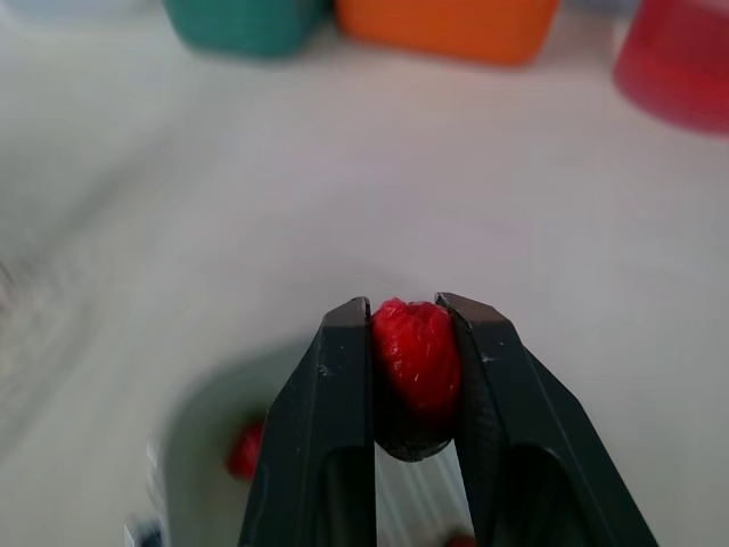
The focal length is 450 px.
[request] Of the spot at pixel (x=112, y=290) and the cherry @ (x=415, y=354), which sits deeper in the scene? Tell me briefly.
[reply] The spot at pixel (x=112, y=290), by depth.
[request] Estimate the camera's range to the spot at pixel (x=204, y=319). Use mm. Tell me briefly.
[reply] 275mm, roughly.
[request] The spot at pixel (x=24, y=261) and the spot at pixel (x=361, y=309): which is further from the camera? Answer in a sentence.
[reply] The spot at pixel (x=24, y=261) is the more distant one.
